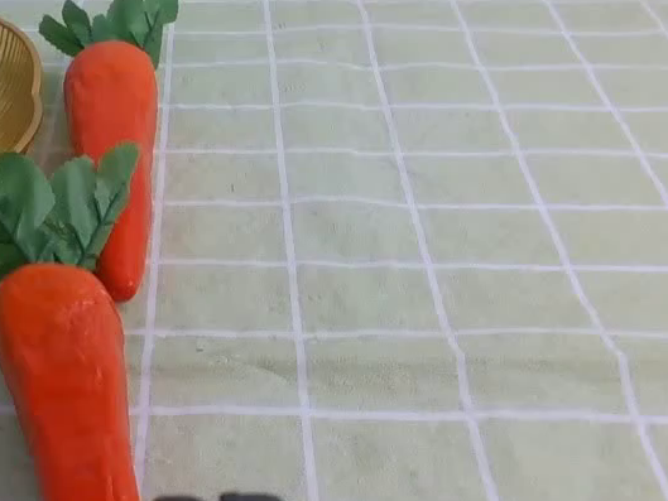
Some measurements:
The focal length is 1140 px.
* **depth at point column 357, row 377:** 35.6 cm
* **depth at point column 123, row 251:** 37.1 cm
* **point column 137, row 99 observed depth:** 43.4 cm
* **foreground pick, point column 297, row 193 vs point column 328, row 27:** point column 297, row 193
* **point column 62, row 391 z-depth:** 29.3 cm
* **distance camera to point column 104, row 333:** 31.1 cm
